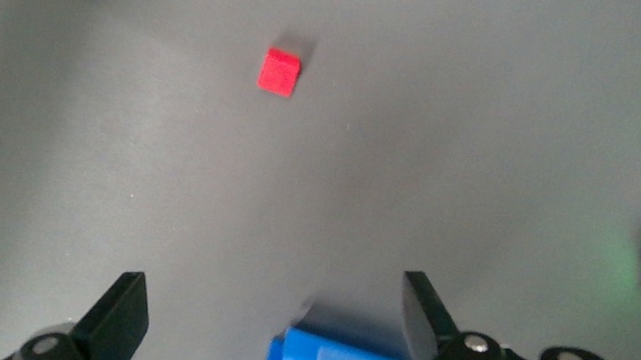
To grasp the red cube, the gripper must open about 1.5 in.
